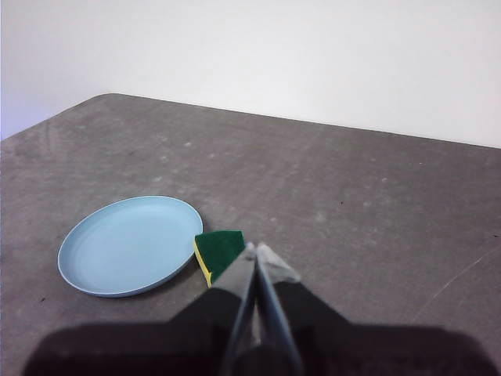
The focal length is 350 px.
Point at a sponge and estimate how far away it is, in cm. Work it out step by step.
Position in the image: (220, 251)
Opposite edges: (199, 263), (244, 245)
Span in pixels = √((244 - 199)² + (263 - 245)²) = 48 px
Real span ≈ 6.4 cm
Depth = focal length × real span / span in pixels = 350 × 6.4 / 48 = 46.7 cm
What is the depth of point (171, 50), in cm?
88.3
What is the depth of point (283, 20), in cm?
74.1
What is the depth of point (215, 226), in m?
0.55
